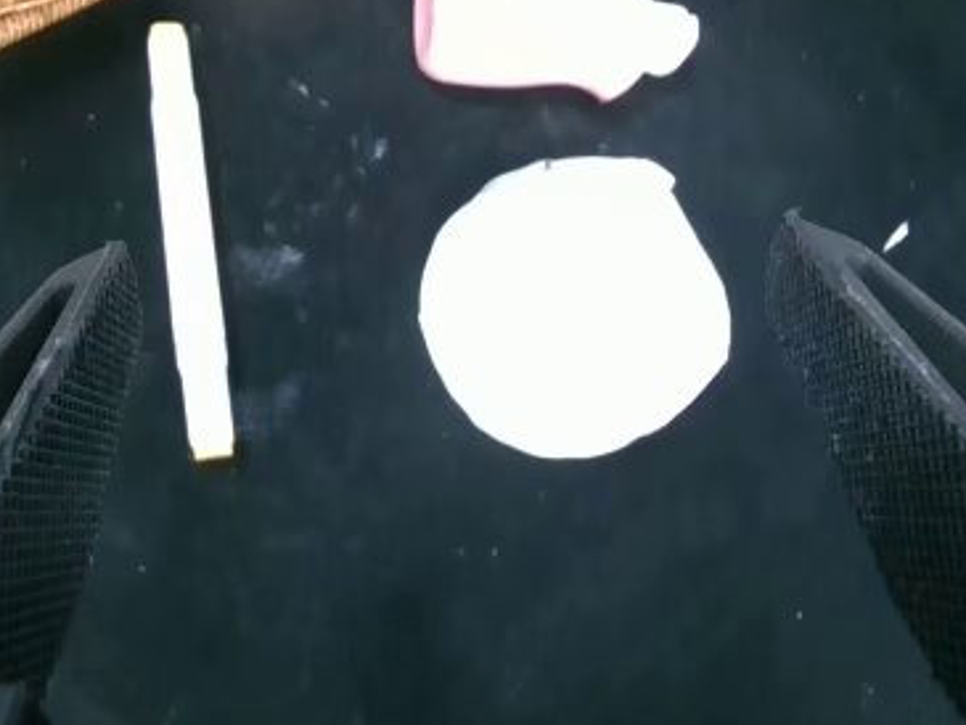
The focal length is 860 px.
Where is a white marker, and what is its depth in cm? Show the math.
Position in the image: (183, 197)
Edges: (165, 23), (212, 458)
Apparent size = √((212 − 165)² + (458 − 23)²) = 438 px
Actual size ≈ 15.2 cm
Depth = focal length × actual size ÷ apparent size = 860 × 15.2 ÷ 438 = 29.8 cm
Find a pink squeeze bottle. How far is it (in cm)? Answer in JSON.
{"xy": [525, 22], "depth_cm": 32.3}
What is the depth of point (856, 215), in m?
0.372
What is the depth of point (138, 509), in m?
0.263
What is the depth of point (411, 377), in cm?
29.9
